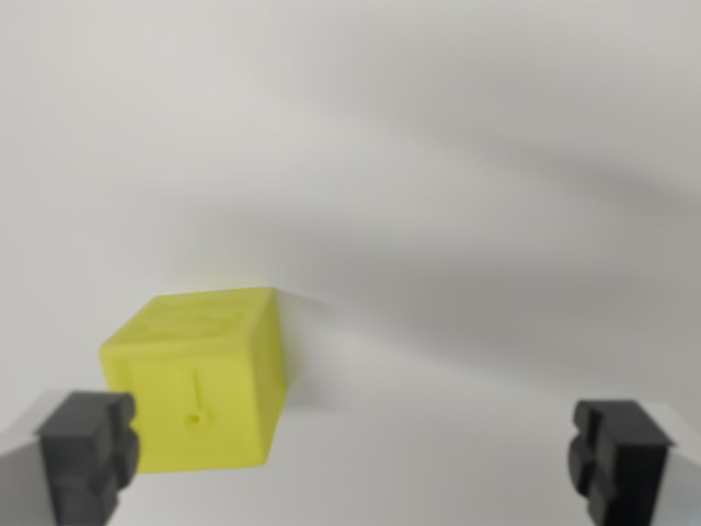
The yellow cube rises 5 centimetres from the table.
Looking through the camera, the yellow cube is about 21 centimetres away.
